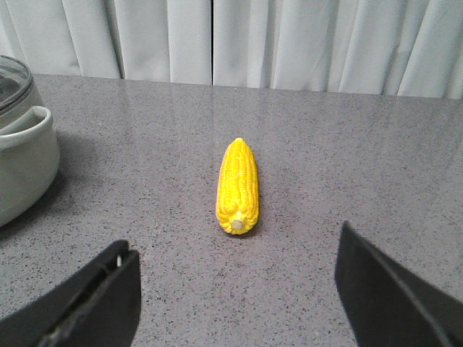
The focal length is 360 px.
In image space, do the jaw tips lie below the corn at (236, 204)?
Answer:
yes
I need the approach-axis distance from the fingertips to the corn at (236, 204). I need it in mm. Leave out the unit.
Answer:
247
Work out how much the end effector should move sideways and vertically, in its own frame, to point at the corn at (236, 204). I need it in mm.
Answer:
right 3, down 104
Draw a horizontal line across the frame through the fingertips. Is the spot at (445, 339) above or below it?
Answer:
below
